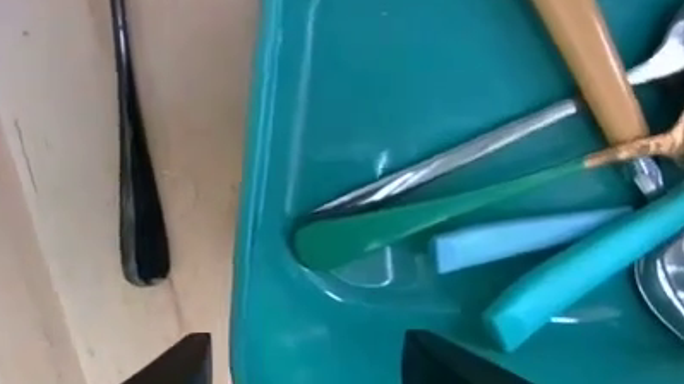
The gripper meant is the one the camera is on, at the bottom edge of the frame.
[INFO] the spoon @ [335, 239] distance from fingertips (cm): 10
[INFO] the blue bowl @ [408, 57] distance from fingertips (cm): 14
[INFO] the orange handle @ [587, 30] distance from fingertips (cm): 17
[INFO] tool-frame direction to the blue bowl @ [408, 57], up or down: up
